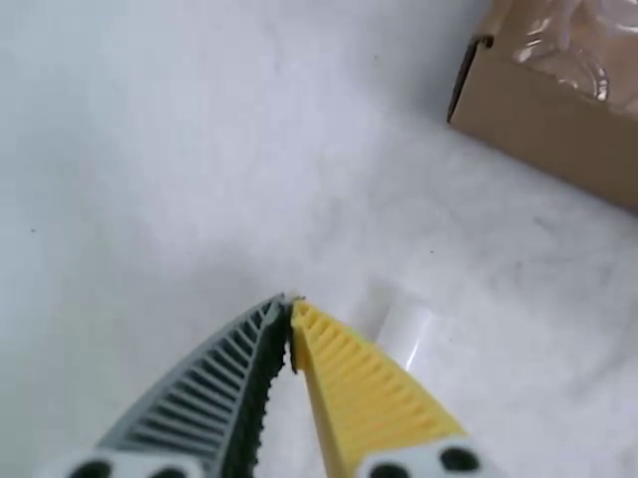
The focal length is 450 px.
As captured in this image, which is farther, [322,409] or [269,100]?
[269,100]

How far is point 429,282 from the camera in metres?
0.167

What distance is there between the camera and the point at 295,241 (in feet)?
0.587

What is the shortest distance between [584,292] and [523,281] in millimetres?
20

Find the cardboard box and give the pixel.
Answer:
(538, 130)

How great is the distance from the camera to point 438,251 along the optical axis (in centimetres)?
16.4

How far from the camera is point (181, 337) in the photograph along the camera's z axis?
6.98 inches

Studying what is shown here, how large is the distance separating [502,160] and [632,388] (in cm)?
8.9

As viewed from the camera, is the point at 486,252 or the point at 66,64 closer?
the point at 486,252

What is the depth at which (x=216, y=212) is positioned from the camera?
0.189 m

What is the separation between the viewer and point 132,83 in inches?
8.19

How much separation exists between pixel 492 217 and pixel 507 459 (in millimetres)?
83

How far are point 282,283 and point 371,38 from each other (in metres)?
0.108

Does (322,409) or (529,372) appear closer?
(322,409)

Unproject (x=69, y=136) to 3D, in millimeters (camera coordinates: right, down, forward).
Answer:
(-112, -47, 203)

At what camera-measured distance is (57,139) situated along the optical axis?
8.00 inches

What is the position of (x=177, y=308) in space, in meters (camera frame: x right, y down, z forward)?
(-0.056, 0.026, 0.178)

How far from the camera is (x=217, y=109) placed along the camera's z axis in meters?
0.199
